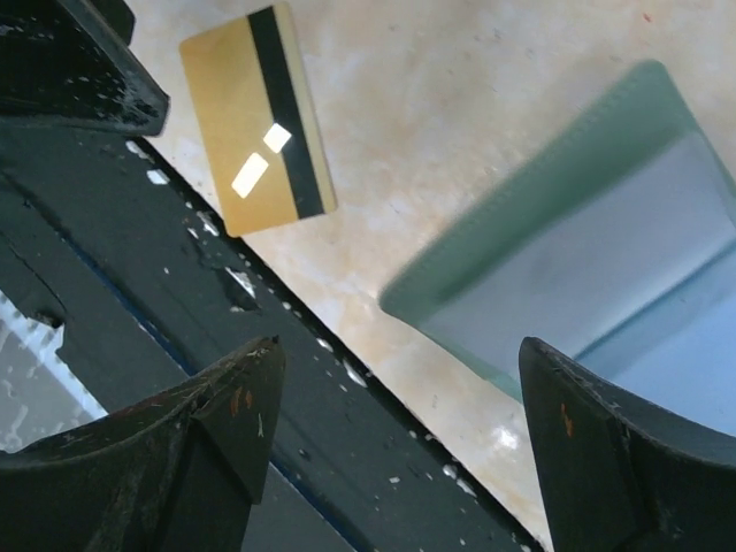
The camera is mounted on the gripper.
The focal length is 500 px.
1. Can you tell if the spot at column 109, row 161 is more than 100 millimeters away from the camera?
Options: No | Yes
Yes
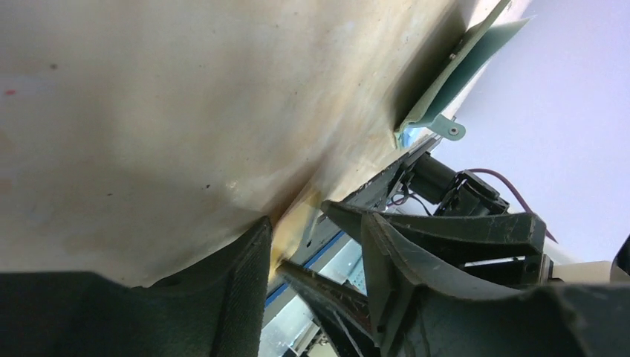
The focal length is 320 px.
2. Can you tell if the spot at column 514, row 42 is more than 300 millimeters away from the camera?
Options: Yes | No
Yes
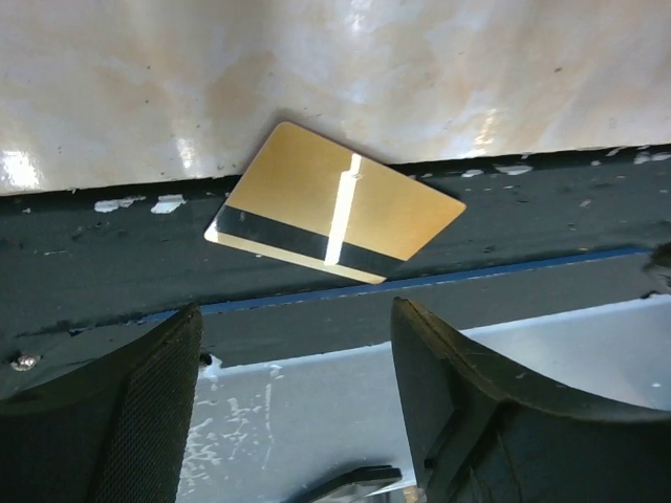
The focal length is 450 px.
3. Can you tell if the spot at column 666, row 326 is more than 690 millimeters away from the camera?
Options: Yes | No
No
